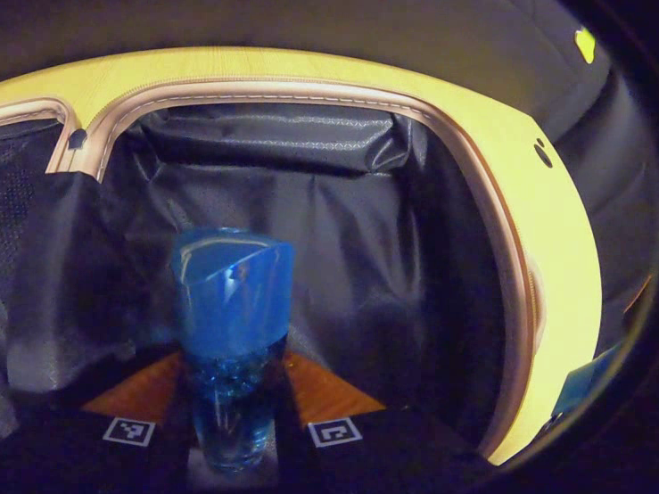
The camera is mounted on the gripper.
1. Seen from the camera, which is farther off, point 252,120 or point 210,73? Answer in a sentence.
Point 210,73, it's more distant.
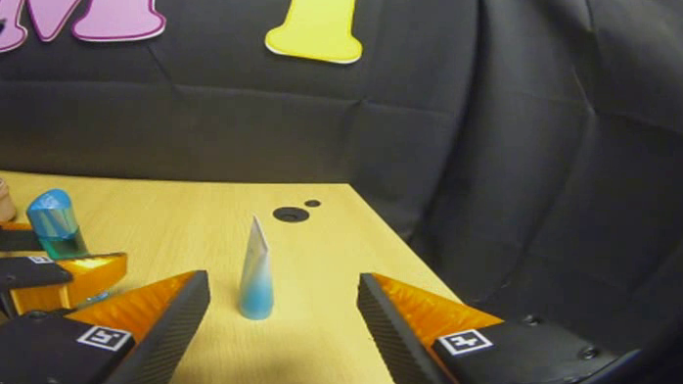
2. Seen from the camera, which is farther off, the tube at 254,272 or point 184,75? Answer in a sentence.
Point 184,75, it's more distant.
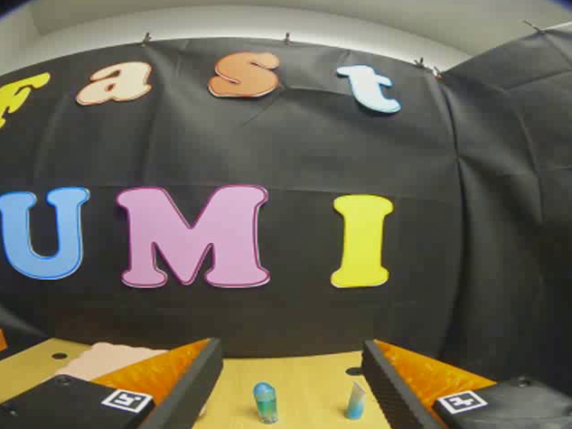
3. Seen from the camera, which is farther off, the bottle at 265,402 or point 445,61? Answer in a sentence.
Point 445,61, it's more distant.
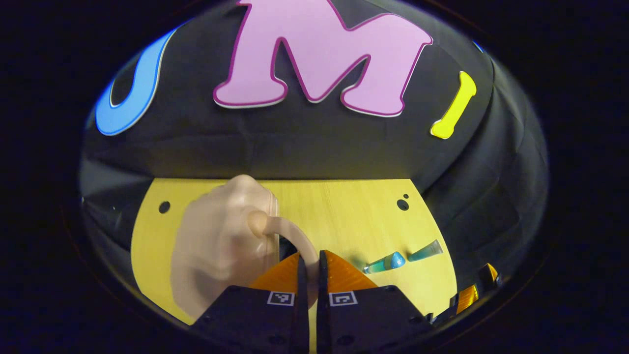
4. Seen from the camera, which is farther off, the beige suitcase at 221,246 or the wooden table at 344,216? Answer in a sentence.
The wooden table, it's more distant.
